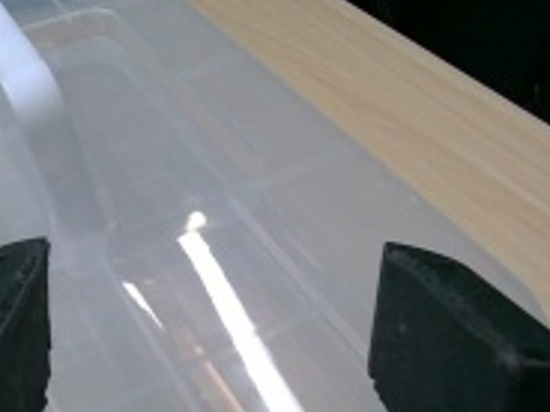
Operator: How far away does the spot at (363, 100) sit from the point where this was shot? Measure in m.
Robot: The depth is 0.561 m.
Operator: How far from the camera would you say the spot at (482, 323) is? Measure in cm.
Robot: Its depth is about 8.2 cm.
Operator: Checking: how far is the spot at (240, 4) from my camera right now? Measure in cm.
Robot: Estimated at 66.9 cm.
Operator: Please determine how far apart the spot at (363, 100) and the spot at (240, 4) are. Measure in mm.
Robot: About 190 mm apart.
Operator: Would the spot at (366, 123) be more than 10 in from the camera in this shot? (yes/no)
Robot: Yes.
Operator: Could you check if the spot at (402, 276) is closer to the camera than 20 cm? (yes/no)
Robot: Yes.
